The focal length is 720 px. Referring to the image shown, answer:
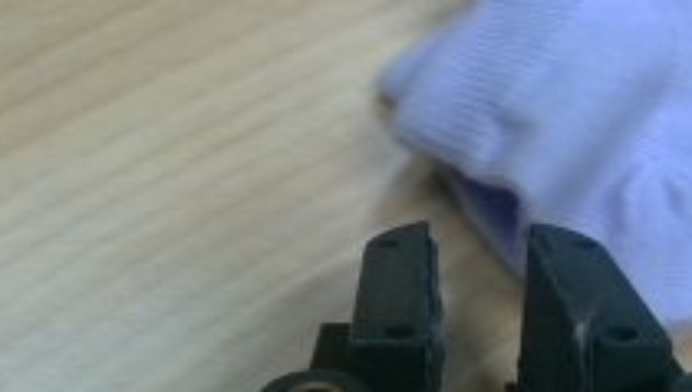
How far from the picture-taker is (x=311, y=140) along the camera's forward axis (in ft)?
0.435

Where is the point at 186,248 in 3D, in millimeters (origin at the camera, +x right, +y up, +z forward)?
(-26, -9, 121)

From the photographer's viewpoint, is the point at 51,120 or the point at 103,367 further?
the point at 51,120

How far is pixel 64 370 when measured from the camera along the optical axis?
111 mm

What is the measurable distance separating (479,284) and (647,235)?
0.094ft

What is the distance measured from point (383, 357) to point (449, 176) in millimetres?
64

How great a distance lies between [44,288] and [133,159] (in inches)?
1.04

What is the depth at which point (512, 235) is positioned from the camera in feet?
0.364

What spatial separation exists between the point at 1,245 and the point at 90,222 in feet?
0.046

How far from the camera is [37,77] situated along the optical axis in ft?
0.449

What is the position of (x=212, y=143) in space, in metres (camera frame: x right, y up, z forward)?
(-0.023, 0.009, 0.131)

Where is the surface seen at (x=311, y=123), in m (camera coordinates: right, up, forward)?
(-0.006, 0.013, 0.134)

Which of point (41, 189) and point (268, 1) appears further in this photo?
point (268, 1)

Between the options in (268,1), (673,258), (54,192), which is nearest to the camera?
(673,258)

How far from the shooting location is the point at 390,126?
0.435ft

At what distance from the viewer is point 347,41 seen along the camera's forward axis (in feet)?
0.473

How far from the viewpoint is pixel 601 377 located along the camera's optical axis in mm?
70

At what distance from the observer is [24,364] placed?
0.365 ft

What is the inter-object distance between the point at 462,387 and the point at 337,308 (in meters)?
0.024

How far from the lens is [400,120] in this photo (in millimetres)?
129

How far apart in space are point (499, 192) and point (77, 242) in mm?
69

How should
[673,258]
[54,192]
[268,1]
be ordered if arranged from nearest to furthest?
[673,258], [54,192], [268,1]

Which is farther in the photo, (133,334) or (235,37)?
(235,37)
